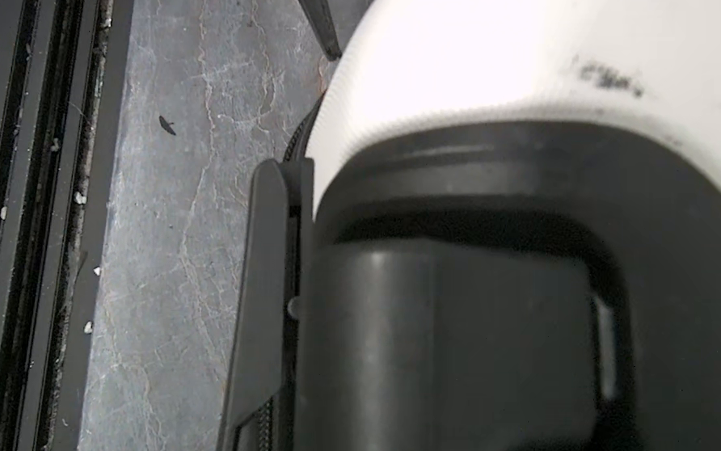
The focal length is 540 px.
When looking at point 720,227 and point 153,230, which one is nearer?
point 720,227

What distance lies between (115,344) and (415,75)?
279 mm

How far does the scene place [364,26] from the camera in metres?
0.099

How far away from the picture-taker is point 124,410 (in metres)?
0.302

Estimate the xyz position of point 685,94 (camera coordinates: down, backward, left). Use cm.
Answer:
(-1.8, -8.1, -4.9)

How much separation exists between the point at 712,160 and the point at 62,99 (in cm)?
35.3

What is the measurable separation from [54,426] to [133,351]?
0.053m

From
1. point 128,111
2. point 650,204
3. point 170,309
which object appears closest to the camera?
point 650,204

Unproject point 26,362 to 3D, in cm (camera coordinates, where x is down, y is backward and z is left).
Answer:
(7.1, -30.2, 18.3)

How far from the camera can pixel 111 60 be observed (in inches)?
13.47

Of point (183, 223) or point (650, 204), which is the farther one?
point (183, 223)

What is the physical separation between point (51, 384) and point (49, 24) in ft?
0.654

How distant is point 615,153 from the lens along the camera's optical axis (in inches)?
3.04

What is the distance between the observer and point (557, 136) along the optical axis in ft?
0.254

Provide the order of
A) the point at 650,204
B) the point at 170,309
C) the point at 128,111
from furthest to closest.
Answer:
the point at 128,111 > the point at 170,309 > the point at 650,204

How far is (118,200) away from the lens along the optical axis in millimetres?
324

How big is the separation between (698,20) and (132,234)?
0.302 m

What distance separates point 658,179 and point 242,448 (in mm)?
101

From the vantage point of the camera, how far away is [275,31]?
0.356m

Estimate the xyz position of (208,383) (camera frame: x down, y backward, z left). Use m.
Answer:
(0.084, -0.309, 0.086)

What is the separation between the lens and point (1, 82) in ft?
1.076

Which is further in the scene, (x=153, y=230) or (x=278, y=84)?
(x=278, y=84)

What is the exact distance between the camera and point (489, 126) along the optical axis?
79mm
